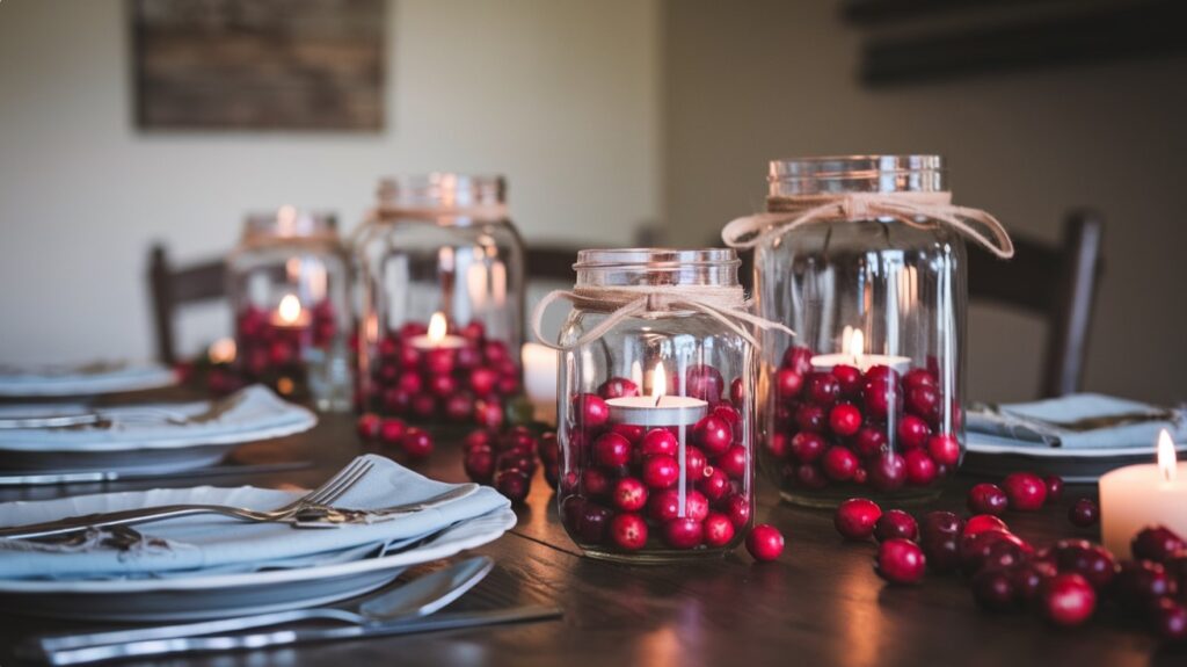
[request] What's the actual width across the jar with twine bow at [861, 324] (meters)? Digits only.
[reply] 0.103
[request] How far back from the lens is the pile of cranberries at [858, 427] (meters)? Digits only.
[reply] 0.986
[request] I'd like the distance from the camera to the jar rim at [852, 165]. Answer in meters. Digits only.
[reply] 1.009
[request] Between the two, the twine bow at [869, 209] and the jar with twine bow at [861, 324], which is the larger?
[reply] jar with twine bow
[request] How long is the jar rim at [852, 165] in reality (meters)? Digits only.
[reply] 0.086
